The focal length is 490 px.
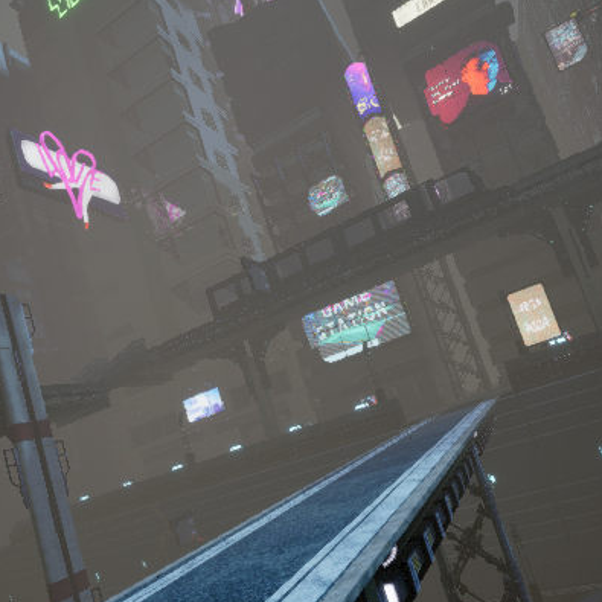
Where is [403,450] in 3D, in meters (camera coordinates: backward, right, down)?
(-16.02, 3.53, 5.19)

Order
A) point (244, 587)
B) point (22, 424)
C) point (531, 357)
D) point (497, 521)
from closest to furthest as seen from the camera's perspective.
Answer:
point (244, 587) < point (497, 521) < point (22, 424) < point (531, 357)

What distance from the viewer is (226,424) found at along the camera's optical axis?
182 feet

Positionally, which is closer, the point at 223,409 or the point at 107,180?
the point at 223,409

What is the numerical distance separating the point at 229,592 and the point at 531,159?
4411 centimetres

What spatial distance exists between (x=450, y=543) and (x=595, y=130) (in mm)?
51714

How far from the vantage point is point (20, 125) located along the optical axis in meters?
79.0

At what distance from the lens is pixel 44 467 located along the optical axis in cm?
2780

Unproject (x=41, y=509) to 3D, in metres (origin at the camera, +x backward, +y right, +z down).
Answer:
(-26.68, -14.39, 11.78)

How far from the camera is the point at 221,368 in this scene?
57.8 metres

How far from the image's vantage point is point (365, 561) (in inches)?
202

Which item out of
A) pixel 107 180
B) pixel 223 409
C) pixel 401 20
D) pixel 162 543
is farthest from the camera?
pixel 107 180

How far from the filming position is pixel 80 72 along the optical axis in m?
71.2

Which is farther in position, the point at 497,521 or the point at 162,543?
the point at 162,543

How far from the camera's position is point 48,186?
2175 inches

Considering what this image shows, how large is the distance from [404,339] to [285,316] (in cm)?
1205

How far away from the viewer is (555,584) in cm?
2700

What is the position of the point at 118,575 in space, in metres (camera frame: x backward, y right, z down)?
(-41.18, -16.12, 24.41)

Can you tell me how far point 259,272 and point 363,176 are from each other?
25.3 m

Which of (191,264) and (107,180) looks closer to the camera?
(191,264)

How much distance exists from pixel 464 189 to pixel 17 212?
62.5 meters

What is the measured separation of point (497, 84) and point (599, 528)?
3396 cm

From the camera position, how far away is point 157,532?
130ft
